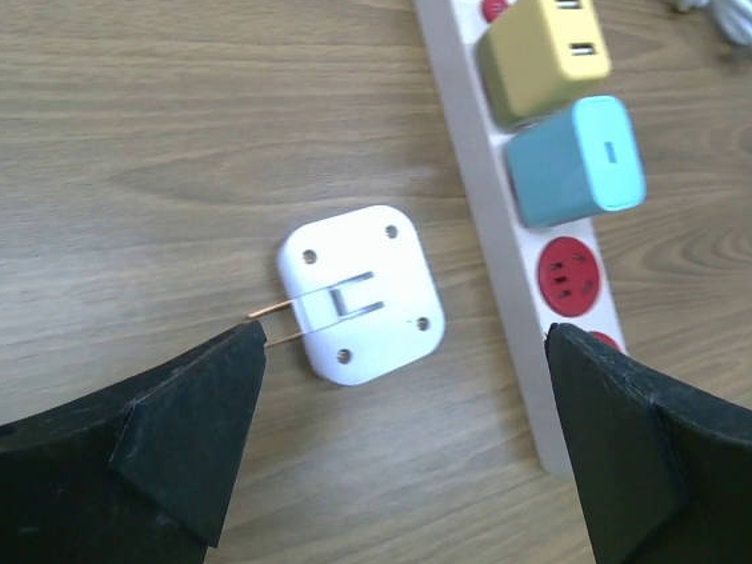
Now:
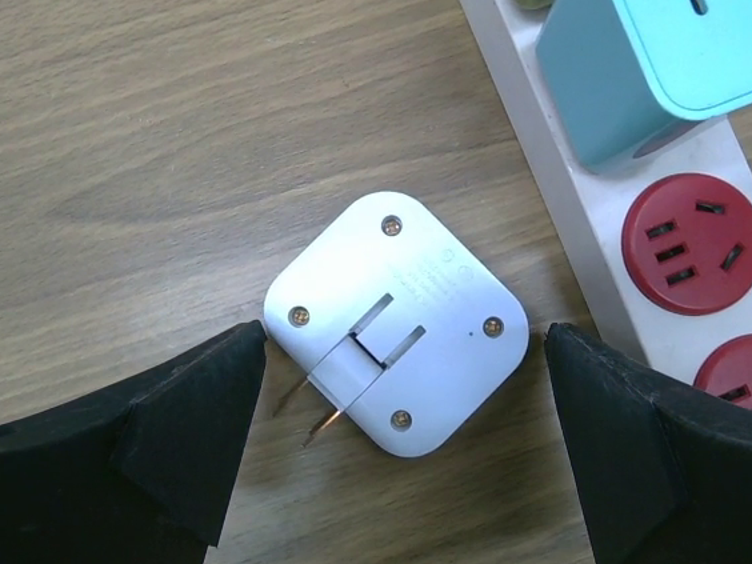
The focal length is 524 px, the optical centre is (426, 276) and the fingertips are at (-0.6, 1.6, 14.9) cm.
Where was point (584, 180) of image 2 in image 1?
[520, 230]
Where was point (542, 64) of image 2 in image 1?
[507, 159]
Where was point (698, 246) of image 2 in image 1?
[572, 278]
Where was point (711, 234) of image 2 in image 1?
[578, 272]
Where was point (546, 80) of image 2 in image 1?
[508, 168]
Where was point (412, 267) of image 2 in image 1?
[393, 262]
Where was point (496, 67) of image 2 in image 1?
[464, 149]
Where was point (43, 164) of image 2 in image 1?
[110, 136]
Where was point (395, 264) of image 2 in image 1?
[384, 255]
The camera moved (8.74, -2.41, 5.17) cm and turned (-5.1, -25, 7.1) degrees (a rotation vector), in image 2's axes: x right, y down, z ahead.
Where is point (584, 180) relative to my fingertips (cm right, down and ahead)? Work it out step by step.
Same point in image 1: (520, 230)
Lens distortion: small
Corrected for the turn = (520, 230) rotated by (5.1, 25, -7.1) degrees = (786, 137)
Disparity in x = 786 - 584 = 202 px
Pixels from centre = 786 - 426 = 360 px
Depth = (focal length × move right - pixels from centre × move ahead) / disparity = (524 × 8.74 - 360 × 5.17) / 202 = (4579.76 - 1861.2) / 202 = 2718.56 / 202 = 13.5 cm
Right of the camera = (x - centre x) × depth / focal length = (584 - 426) × 13.5 / 524 = 4.1 cm
Down from the camera = (y - centre y) × depth / focal length = (180 - 276) × 13.5 / 524 = -2.5 cm
Offset = (right, down, depth) - fingertips = (4.1, -2.5, 13.5) - (-0.6, 1.6, 14.9) = (4.7, -4.1, -1.4) cm
If I closed now, would that point be between the fingertips? no
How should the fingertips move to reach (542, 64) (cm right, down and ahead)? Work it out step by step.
Same point in image 1: (507, 159)
Lens distortion: small
Corrected for the turn = (507, 159) rotated by (5.1, 25, -7.1) degrees = (759, 54)
Disparity in x = 759 - 542 = 217 px
Pixels from centre = 759 - 426 = 333 px
Depth = (focal length × move right - pixels from centre × move ahead) / disparity = (524 × 8.74 - 333 × 5.17) / 217 = (4579.76 - 1721.61) / 217 = 2858.15 / 217 = 13.2 cm
Right of the camera = (x - centre x) × depth / focal length = (542 - 426) × 13.2 / 524 = 2.9 cm
Down from the camera = (y - centre y) × depth / focal length = (64 - 276) × 13.2 / 524 = -5.3 cm
Offset = (right, down, depth) - fingertips = (2.9, -5.3, 13.2) - (-0.6, 1.6, 14.9) = (3.5, -6.9, -1.7) cm
If I closed now, would that point be between the fingertips? no
